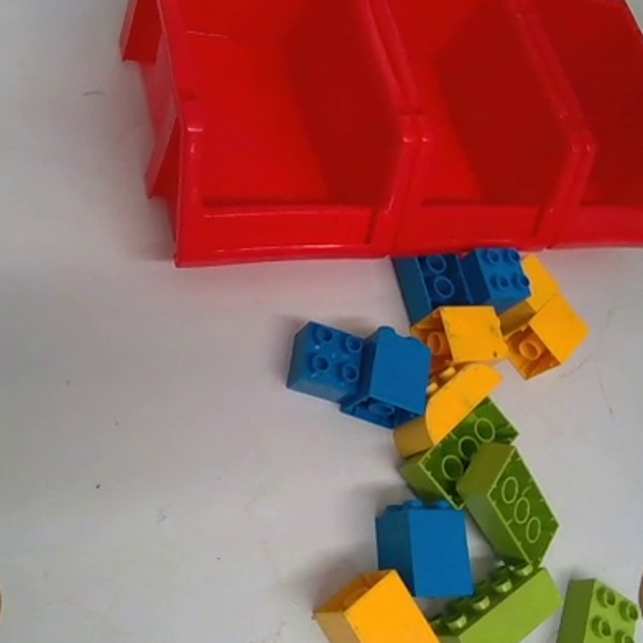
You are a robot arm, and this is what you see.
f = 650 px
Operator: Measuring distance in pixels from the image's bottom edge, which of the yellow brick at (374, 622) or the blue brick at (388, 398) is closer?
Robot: The yellow brick.
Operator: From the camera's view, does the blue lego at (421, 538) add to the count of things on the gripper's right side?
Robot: Yes.
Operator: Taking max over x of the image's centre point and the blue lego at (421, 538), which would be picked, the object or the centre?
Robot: The object.
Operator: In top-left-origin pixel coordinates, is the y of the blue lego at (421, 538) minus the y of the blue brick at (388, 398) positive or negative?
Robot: Positive.
